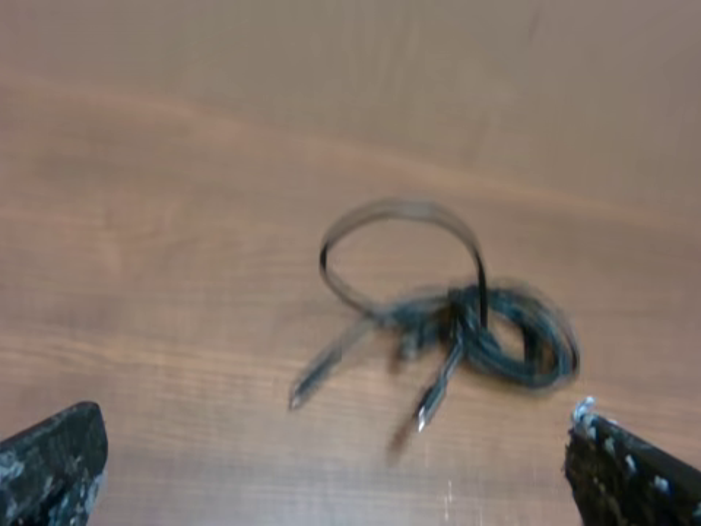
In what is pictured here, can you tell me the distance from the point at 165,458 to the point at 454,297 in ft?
0.75

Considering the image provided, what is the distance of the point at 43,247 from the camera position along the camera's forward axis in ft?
1.05

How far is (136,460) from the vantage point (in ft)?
0.75

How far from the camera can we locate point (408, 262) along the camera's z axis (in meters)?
0.43

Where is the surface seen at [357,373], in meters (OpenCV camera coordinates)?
(0.004, 0.072, 0.311)

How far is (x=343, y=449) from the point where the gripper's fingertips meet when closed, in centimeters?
18.4

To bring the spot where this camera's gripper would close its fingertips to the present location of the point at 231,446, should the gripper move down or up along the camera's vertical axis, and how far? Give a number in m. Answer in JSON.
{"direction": "down", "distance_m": 0.063}

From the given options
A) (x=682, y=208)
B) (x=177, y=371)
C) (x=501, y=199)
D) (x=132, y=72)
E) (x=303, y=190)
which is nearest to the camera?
(x=177, y=371)

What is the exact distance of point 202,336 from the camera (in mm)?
299

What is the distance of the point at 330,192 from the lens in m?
0.49

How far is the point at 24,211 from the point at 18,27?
0.28m

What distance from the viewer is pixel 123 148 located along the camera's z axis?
44.7 cm

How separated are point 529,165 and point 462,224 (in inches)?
8.33

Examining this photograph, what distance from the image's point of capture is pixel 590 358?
0.39 meters

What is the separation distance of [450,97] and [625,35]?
0.22 metres

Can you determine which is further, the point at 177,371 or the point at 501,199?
the point at 501,199

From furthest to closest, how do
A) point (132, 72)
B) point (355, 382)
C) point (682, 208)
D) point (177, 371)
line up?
point (682, 208)
point (132, 72)
point (355, 382)
point (177, 371)

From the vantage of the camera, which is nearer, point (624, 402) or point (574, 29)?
point (624, 402)

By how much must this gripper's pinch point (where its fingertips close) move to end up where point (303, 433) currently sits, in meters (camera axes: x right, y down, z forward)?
(-0.024, 0.062, 0.171)

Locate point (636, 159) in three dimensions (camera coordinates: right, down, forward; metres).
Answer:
(0.403, -0.146, 0.673)

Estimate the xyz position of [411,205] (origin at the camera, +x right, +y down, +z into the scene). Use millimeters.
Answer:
(65, -62, 517)

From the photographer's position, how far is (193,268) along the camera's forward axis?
0.34 meters

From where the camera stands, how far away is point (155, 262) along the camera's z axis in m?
0.34

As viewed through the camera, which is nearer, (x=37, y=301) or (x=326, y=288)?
(x=37, y=301)

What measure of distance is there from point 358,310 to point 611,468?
0.923 ft

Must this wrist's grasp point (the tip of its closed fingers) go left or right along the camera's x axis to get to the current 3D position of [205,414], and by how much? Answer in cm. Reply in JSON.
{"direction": "left", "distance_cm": 7.7}

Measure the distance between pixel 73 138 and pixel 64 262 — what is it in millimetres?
180
